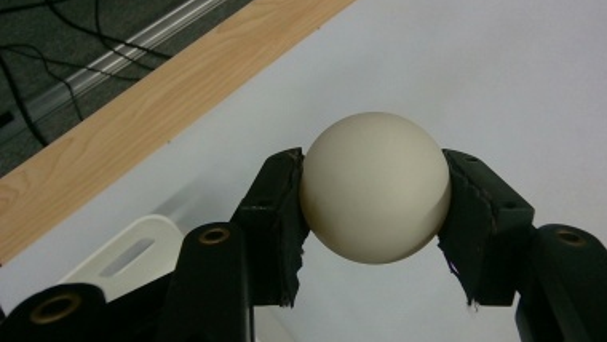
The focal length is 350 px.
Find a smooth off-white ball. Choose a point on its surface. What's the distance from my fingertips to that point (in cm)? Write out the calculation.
Where the fingertips would meet: at (368, 189), depth: about 11.4 cm
Smooth off-white ball: at (374, 194), depth: about 8.3 cm
Forward = object depth - fingertip depth = 8.3 - 11.4 = -3.1 cm
Right of the fingertips: about -0.1 cm
Down from the fingertips: about -0.1 cm
Straight-line distance = sqrt(forward^2 + right^2 + down^2) = sqrt((-3.1)^2 + (-0.1)^2 + (-0.1)^2) = 3.1 cm
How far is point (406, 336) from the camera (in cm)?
29.1
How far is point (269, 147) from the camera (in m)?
0.343
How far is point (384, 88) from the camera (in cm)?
35.9
